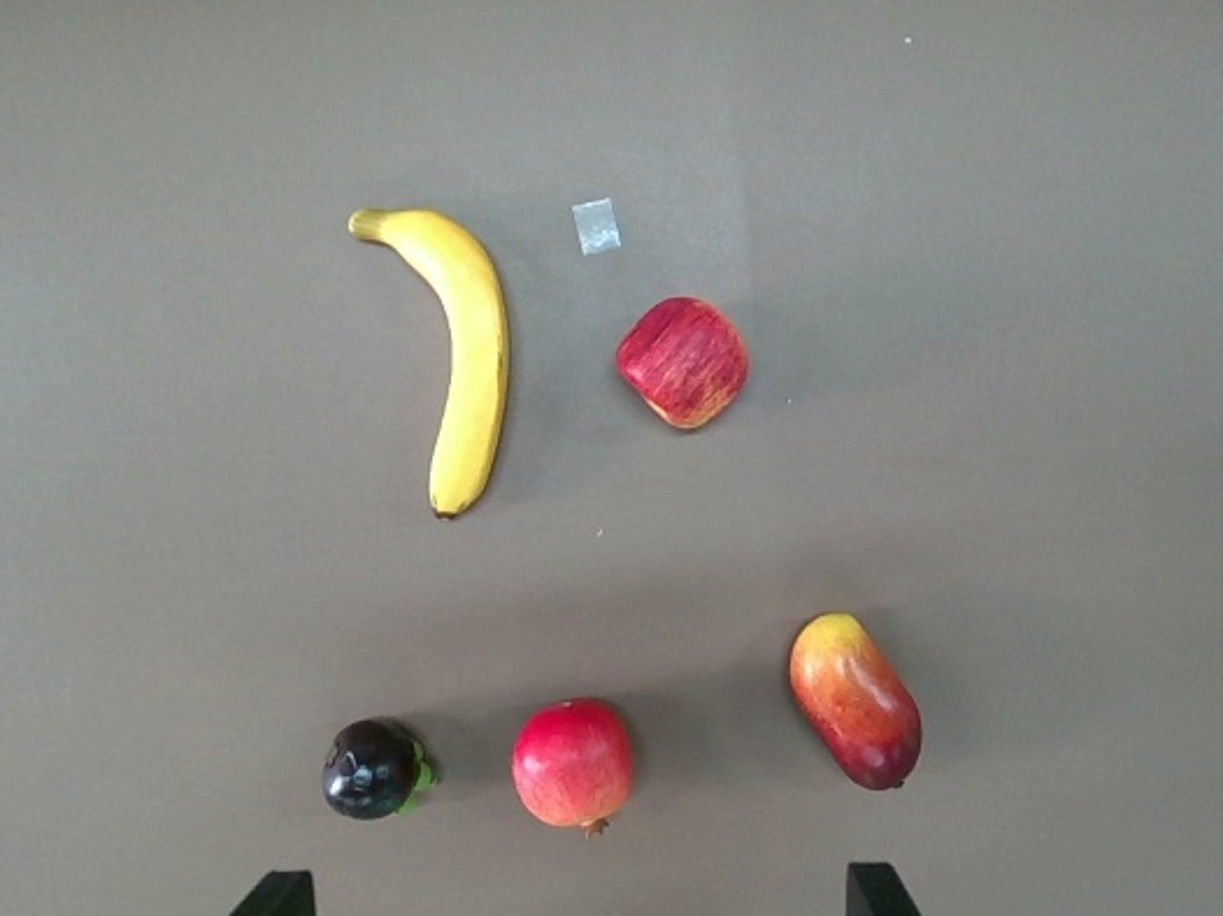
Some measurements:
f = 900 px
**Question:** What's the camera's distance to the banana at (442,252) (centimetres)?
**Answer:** about 52.5 cm

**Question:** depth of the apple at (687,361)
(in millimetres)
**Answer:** about 510 mm

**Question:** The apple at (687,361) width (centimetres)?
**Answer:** about 7.0 cm

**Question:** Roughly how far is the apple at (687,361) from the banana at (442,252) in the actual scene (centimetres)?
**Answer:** about 15.8 cm

